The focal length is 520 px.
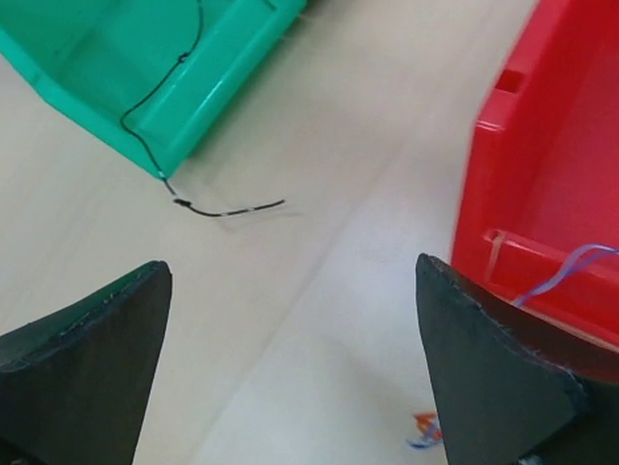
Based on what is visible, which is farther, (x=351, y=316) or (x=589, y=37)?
(x=351, y=316)

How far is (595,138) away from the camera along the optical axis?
21.2cm

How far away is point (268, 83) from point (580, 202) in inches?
6.71

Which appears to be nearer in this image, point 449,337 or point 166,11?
point 449,337

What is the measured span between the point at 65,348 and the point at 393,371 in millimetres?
160

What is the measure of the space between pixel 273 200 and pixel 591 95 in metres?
0.15

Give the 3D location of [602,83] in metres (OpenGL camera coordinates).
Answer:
(0.125, 0.063, -0.217)

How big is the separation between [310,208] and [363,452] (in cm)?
11.2

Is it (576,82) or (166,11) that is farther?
(166,11)

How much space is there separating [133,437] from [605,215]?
185mm

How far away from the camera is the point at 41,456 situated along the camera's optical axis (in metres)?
0.08

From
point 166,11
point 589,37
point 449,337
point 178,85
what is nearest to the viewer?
point 449,337

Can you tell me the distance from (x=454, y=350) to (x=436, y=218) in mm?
127

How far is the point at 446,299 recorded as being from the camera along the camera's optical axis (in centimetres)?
11.7

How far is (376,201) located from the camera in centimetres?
24.6

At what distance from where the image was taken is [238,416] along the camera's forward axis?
24.5 centimetres

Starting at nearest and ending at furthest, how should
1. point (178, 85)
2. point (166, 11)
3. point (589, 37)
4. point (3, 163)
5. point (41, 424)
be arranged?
point (41, 424) < point (589, 37) < point (178, 85) < point (166, 11) < point (3, 163)

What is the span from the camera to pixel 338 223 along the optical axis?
25.0 centimetres

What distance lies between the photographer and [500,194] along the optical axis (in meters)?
0.18

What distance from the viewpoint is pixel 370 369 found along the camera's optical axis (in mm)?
227

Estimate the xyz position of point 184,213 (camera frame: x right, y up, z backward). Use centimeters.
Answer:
(-7.0, 1.1, -28.9)

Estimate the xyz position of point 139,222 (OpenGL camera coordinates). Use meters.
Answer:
(-0.098, 0.006, -0.301)

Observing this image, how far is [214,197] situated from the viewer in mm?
284
